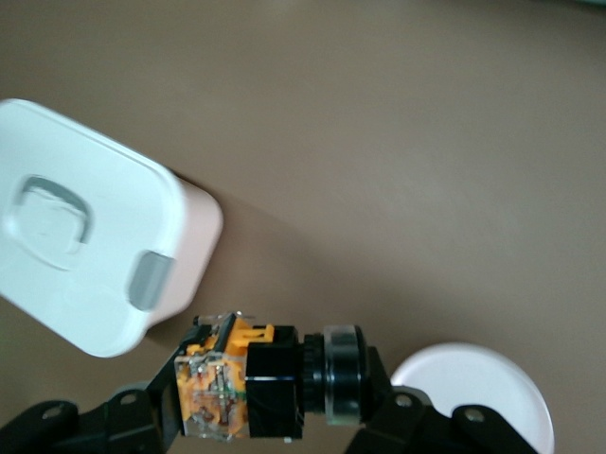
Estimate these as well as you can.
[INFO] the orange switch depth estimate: 12 centimetres
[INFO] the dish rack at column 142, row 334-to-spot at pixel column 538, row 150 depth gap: No dish rack in this image
